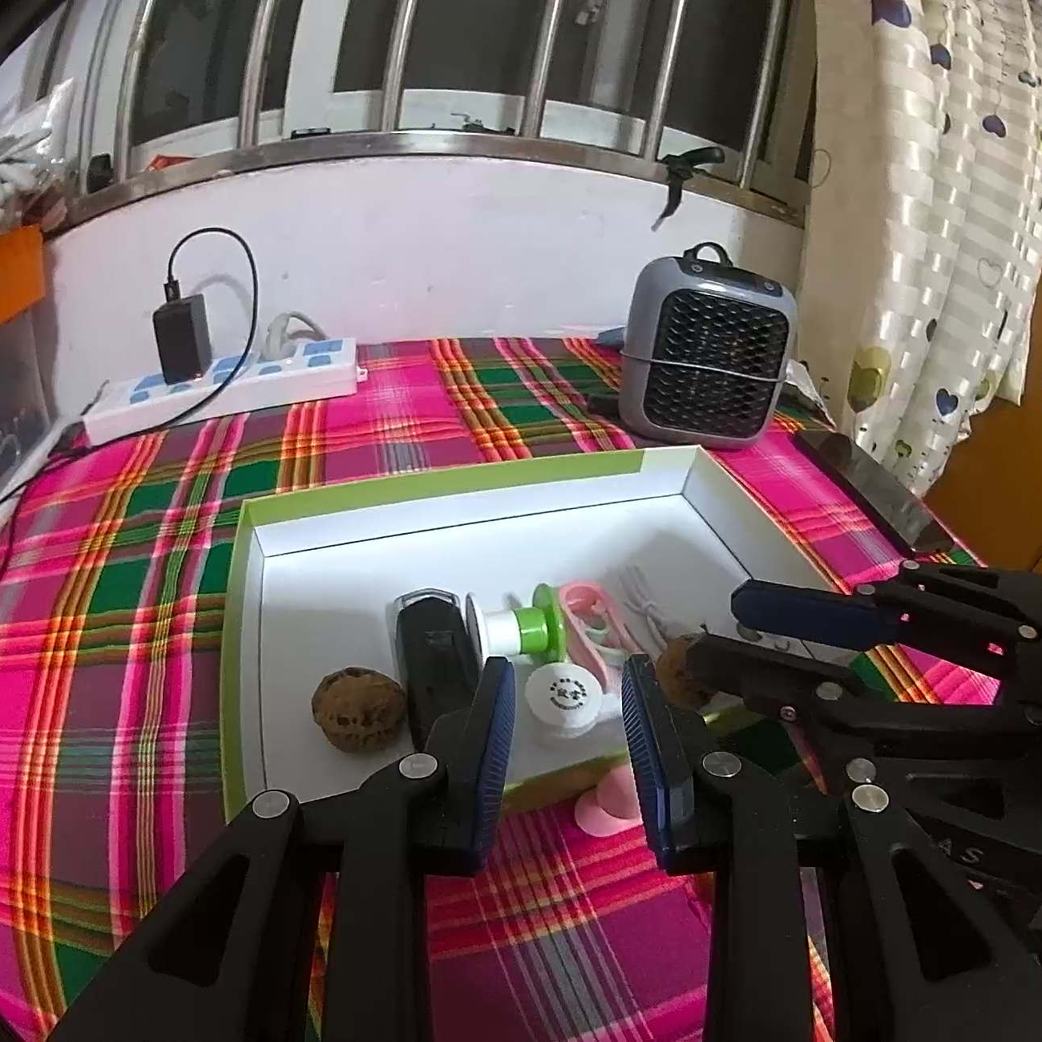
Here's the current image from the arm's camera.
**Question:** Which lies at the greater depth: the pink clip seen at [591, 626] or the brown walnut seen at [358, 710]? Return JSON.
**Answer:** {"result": "pink clip"}

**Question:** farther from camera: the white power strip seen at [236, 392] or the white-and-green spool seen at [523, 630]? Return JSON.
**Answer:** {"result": "white power strip"}

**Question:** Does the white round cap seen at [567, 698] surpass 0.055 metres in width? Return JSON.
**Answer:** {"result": false}

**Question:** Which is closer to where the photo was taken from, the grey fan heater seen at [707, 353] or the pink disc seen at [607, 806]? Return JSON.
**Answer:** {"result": "pink disc"}

